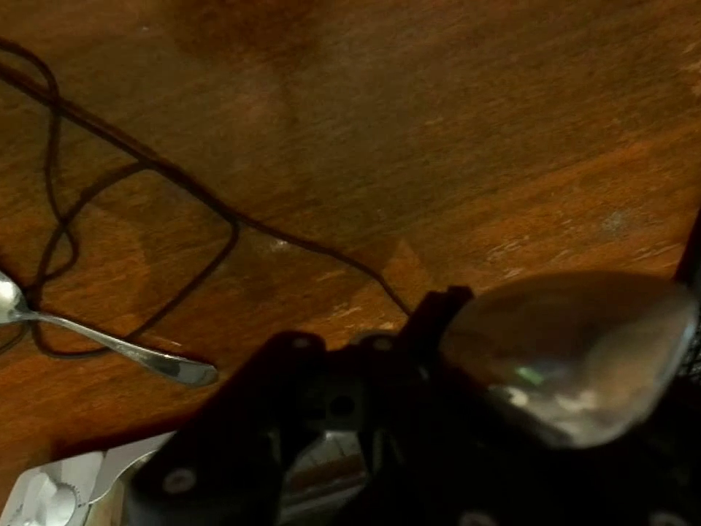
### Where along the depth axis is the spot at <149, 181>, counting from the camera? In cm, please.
30.9 cm.

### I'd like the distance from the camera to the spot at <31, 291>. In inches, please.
12.9 in.

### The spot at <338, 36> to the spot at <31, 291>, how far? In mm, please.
240 mm.

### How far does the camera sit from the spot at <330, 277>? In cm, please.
37.5 cm.

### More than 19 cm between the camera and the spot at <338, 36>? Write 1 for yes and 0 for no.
1

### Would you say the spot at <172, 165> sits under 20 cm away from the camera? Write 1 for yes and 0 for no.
0

